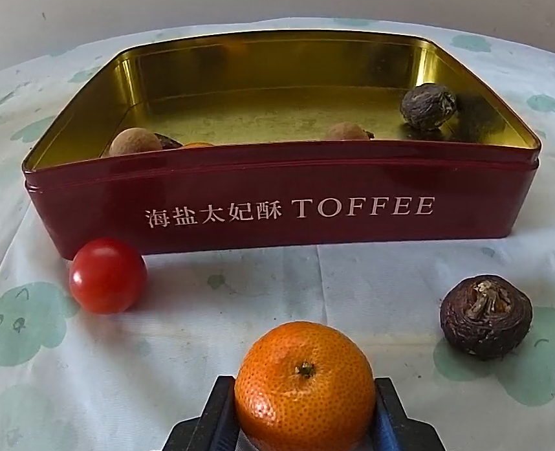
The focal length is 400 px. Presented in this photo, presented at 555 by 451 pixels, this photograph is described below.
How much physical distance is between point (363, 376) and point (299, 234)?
0.08 meters

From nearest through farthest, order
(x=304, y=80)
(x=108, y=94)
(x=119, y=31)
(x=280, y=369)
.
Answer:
1. (x=280, y=369)
2. (x=108, y=94)
3. (x=304, y=80)
4. (x=119, y=31)

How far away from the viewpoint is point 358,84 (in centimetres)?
30.3

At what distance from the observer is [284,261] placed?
0.555 ft

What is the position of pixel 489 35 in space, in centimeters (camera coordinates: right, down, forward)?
(36.7, -35.6, 58.3)

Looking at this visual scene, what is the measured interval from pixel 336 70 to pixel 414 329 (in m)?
0.23

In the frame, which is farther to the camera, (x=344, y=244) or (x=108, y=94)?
(x=108, y=94)

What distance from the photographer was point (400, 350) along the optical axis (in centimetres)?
13.4

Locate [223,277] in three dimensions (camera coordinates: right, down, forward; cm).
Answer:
(-2.2, 2.1, 16.3)

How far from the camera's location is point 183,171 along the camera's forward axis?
0.15 m

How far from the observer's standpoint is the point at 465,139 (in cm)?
23.5

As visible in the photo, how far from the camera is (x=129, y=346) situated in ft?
0.46

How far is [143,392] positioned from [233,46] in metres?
0.25

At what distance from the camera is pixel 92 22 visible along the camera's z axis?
58.7 cm

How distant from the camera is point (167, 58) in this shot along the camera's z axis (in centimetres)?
28.2

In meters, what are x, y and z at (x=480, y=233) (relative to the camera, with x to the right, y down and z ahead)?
(0.097, 0.002, 0.174)

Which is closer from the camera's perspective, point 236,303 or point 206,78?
point 236,303

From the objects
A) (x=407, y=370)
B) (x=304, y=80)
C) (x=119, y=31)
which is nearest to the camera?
(x=407, y=370)

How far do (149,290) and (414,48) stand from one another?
25.9 centimetres

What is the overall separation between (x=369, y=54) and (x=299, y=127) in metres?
0.09

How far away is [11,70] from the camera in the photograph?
0.48 metres

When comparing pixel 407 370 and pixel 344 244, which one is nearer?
pixel 407 370

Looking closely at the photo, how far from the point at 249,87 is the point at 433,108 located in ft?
0.47
